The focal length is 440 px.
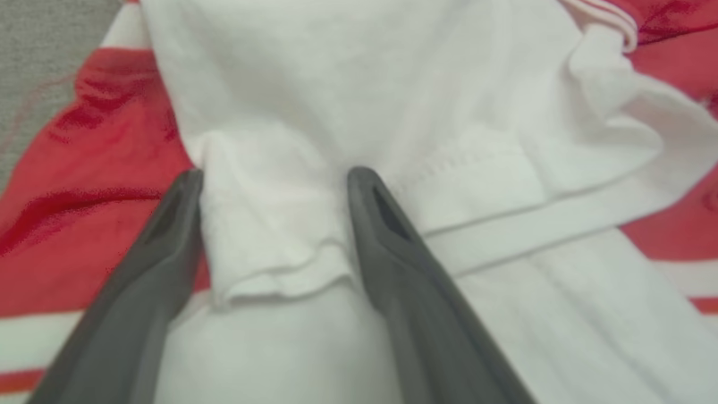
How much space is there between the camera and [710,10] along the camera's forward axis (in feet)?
0.489

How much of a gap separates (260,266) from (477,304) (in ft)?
0.140

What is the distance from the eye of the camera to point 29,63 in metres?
0.106

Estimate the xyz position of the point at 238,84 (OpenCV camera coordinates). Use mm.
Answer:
(-27, -27, 94)

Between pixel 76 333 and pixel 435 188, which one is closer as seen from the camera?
pixel 76 333

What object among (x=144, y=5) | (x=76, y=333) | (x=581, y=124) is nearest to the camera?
(x=76, y=333)

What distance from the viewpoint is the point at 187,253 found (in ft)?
0.269

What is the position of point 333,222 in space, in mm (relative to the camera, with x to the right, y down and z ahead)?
(-6, 4, 98)

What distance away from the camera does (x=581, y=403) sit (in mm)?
86

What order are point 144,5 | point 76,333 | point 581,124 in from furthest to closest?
point 581,124 → point 144,5 → point 76,333

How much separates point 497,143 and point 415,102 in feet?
0.067

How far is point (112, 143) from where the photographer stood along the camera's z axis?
0.093m

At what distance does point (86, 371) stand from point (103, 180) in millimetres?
45

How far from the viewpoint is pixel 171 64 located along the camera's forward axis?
89mm

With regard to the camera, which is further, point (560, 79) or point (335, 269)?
point (560, 79)

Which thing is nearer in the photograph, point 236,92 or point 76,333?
point 76,333

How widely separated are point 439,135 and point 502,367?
0.054m

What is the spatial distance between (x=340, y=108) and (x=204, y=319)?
0.053m

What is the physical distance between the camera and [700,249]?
0.108m

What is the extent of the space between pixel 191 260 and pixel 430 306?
0.148 feet

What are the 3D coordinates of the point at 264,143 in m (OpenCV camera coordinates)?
(-0.022, -0.014, 0.099)

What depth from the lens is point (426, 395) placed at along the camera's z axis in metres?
0.069

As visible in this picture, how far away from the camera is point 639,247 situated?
0.105m
